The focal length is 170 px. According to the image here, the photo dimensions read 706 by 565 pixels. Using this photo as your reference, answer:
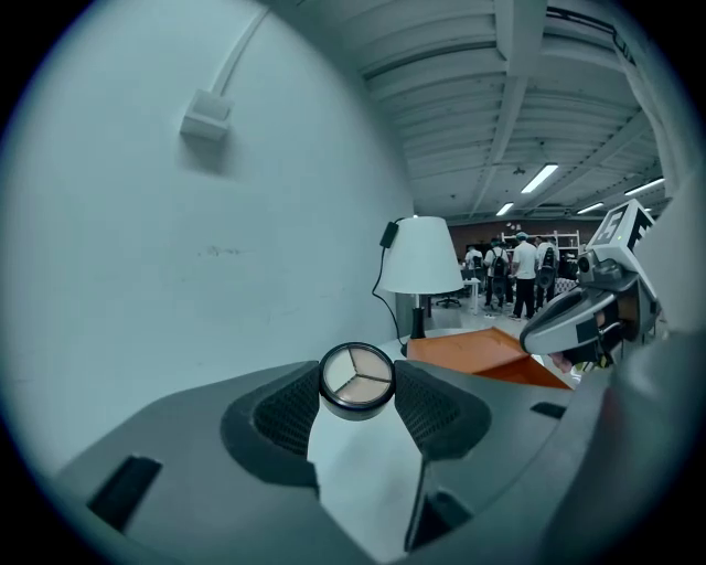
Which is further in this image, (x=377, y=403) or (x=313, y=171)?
(x=313, y=171)

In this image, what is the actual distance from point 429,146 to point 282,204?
2.51 m

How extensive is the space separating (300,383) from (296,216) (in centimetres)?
41.5

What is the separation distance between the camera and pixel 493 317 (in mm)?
2616

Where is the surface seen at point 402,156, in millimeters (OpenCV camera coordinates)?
(512, -1367, 1573)

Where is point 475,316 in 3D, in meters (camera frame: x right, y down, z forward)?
(2.358, 0.738, 2.821)

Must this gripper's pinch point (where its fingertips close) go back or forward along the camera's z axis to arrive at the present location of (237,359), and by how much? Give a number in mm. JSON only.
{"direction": "forward", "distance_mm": 154}

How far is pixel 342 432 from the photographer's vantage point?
0.22 metres

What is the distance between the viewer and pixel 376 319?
807 millimetres

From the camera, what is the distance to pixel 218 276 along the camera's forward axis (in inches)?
9.77

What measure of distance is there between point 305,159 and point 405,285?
0.45 m

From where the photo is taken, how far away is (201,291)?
22.0cm

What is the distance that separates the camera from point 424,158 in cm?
212.2

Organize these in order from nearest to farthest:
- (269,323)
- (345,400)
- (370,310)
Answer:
(345,400)
(269,323)
(370,310)

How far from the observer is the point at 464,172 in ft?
7.81

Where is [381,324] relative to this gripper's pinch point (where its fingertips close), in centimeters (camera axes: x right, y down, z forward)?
(12.5, 19.2, 74.5)

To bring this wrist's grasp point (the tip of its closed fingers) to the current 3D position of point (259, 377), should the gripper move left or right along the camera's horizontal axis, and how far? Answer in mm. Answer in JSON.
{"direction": "left", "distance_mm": 51}

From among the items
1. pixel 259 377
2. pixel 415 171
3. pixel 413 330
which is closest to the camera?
pixel 259 377

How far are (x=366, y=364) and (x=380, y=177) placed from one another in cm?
109.4

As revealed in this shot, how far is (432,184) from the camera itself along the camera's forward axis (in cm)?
292.9

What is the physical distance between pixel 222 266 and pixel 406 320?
103.3cm

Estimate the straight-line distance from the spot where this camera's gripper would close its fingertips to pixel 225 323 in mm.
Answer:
287

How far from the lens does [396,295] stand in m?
1.07

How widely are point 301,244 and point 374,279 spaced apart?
1.497 ft

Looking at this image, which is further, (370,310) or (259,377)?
(370,310)

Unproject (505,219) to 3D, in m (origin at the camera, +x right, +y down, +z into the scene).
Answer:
(4.331, -1.731, 3.698)

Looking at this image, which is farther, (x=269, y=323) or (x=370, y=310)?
(x=370, y=310)
